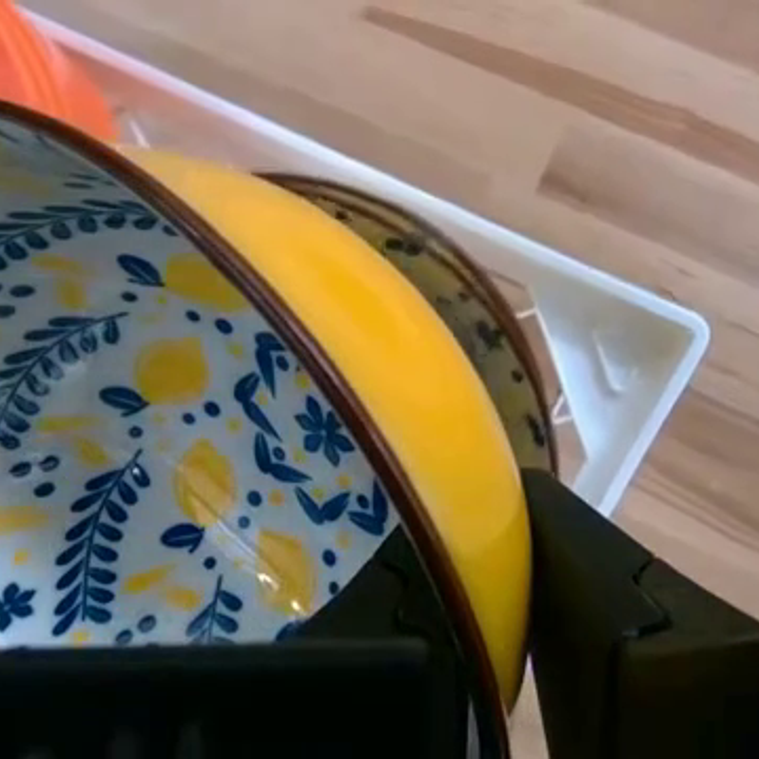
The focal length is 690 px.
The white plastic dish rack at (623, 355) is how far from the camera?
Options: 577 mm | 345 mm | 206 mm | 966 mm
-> 206 mm
